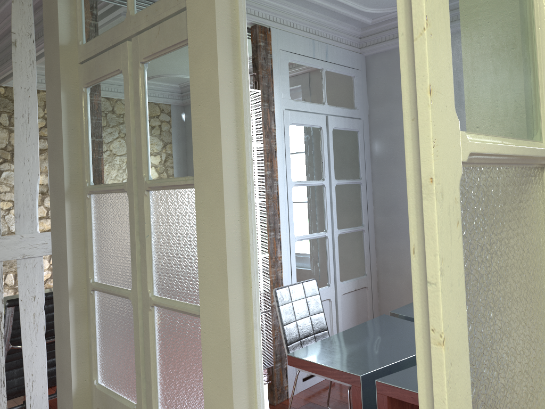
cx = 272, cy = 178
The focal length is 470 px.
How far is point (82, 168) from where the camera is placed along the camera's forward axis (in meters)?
2.15

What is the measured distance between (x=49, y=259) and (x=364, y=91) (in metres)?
3.81

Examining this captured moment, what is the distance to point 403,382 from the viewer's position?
6.99ft

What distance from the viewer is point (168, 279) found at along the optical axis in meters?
1.69

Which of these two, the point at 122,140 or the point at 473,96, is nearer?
the point at 473,96

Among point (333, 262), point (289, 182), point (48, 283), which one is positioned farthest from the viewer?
point (48, 283)

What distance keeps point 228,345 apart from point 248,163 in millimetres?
518

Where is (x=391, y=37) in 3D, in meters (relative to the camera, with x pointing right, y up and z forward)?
(1.07, 1.26, 4.21)

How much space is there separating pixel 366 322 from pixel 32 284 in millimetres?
2005

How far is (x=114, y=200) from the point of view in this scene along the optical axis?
6.47 ft

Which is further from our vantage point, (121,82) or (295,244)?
(295,244)

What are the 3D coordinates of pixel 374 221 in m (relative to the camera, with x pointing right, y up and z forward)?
(0.97, -0.41, 4.45)

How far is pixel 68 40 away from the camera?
214 cm

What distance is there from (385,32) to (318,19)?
0.69 m

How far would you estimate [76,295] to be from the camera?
83.0 inches

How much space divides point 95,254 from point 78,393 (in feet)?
2.02

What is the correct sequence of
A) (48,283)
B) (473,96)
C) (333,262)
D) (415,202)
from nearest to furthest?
(415,202)
(473,96)
(333,262)
(48,283)

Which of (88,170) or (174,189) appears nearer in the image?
(174,189)

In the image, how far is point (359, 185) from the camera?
4.33 metres

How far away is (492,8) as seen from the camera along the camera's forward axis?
2.10 feet

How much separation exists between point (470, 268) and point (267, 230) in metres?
2.92

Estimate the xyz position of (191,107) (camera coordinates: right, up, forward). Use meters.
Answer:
(-0.24, 0.21, 1.42)

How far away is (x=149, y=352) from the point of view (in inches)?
69.6
